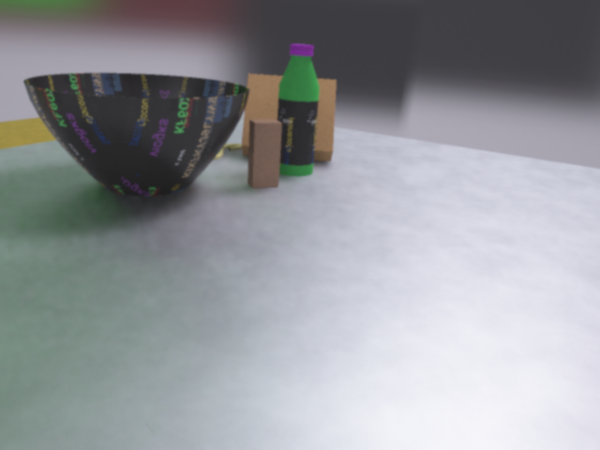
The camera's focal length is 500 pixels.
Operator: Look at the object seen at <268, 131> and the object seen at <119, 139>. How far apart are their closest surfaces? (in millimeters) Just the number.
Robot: 12
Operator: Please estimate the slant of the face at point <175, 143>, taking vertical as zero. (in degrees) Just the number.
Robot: 28
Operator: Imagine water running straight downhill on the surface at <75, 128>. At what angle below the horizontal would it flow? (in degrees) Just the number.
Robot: 64
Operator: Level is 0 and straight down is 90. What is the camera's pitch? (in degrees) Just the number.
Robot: 21
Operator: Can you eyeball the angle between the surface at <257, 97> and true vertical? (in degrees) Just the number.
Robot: 37
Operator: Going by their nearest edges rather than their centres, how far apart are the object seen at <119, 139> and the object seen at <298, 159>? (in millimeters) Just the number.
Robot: 56
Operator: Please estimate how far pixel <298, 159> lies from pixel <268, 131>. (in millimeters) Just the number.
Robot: 87
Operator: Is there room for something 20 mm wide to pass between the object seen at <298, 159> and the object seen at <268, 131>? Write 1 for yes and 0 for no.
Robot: 1
